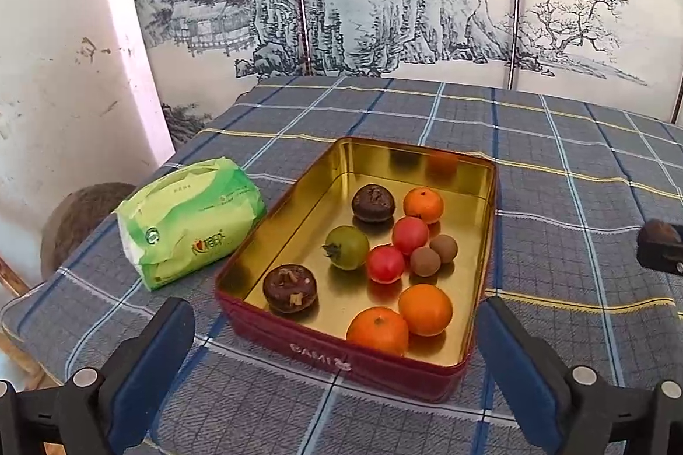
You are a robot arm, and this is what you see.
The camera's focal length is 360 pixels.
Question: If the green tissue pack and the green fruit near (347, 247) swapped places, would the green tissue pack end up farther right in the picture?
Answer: yes

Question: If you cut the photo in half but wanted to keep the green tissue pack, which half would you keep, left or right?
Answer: left

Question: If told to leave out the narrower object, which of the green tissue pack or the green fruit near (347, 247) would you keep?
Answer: the green tissue pack

